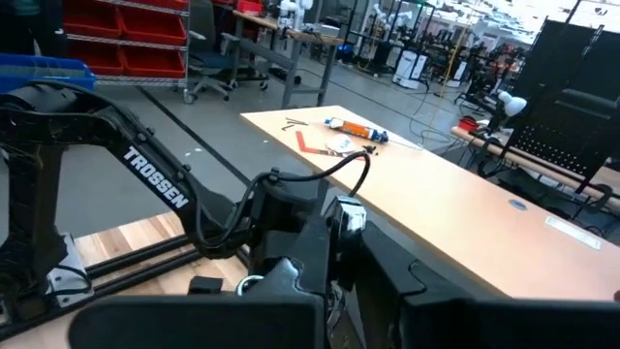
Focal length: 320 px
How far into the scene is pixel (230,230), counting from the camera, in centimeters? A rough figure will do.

Roughly 38 cm from the viewpoint.

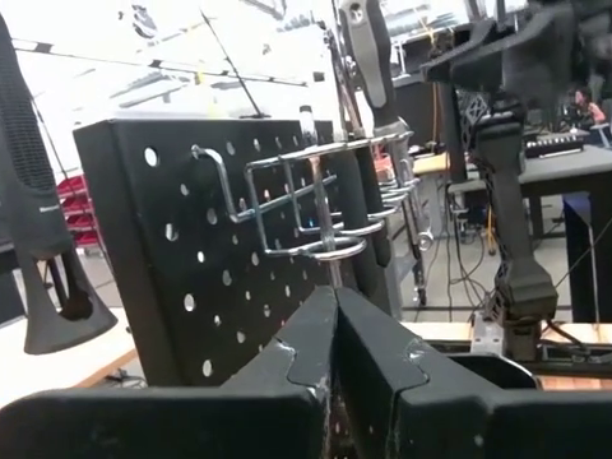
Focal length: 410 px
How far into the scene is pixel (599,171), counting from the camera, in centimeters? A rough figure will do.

Roughly 109 cm from the viewpoint.

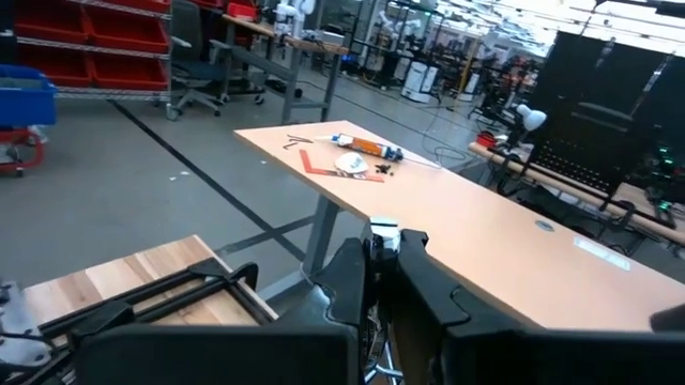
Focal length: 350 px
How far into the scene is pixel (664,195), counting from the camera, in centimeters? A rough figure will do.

Roughly 195 cm from the viewpoint.

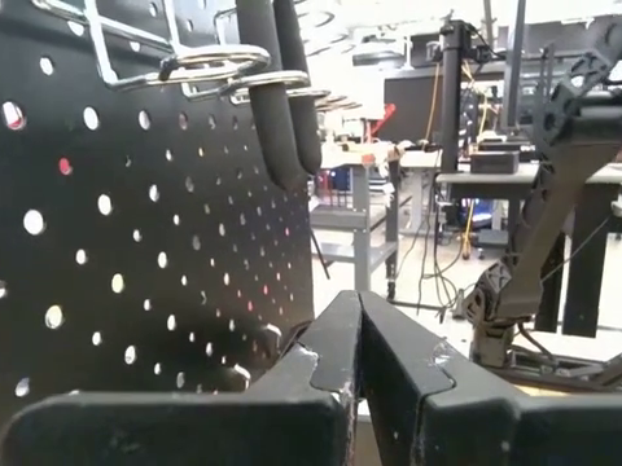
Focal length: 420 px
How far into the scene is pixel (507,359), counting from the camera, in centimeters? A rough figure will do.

Roughly 61 cm from the viewpoint.

